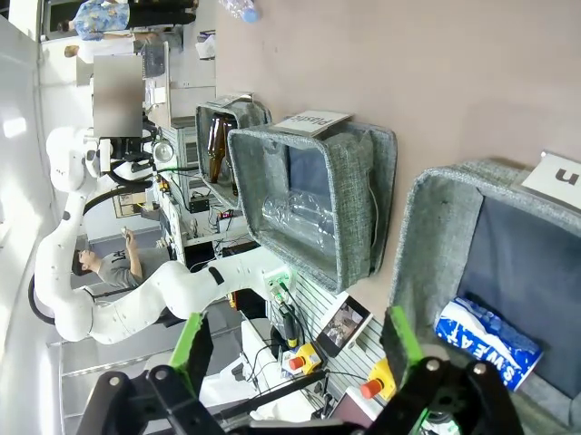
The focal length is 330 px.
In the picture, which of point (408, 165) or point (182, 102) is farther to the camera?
point (182, 102)

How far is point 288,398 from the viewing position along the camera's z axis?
1.013m

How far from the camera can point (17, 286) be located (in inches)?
103.73

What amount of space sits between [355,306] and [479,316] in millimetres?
439

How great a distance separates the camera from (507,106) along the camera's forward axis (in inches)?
10.12

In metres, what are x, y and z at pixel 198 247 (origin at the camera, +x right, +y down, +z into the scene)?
(-0.828, 0.217, 2.852)

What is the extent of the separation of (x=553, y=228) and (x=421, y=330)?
21.2cm

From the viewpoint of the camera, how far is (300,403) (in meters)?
0.947

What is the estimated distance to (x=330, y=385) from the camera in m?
0.895

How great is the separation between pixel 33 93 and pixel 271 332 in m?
5.216

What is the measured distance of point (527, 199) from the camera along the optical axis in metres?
0.193

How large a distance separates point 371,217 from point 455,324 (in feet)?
0.570

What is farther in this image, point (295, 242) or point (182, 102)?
point (182, 102)

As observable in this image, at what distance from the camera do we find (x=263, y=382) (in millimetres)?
1149

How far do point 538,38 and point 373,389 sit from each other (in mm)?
679

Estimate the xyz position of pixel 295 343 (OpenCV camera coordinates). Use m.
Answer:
(0.016, 0.410, 1.063)

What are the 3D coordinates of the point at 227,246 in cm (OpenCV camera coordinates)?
(-51.6, 18.3, 263.2)

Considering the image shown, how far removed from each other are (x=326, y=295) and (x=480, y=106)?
0.678 m

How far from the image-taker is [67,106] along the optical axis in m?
4.192

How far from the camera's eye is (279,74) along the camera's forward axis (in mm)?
601

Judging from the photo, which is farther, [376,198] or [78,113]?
[78,113]

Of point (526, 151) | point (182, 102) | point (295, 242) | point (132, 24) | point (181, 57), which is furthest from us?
point (181, 57)

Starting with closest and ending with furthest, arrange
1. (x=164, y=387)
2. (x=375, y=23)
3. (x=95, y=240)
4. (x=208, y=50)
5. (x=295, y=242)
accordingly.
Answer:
(x=164, y=387)
(x=375, y=23)
(x=295, y=242)
(x=208, y=50)
(x=95, y=240)
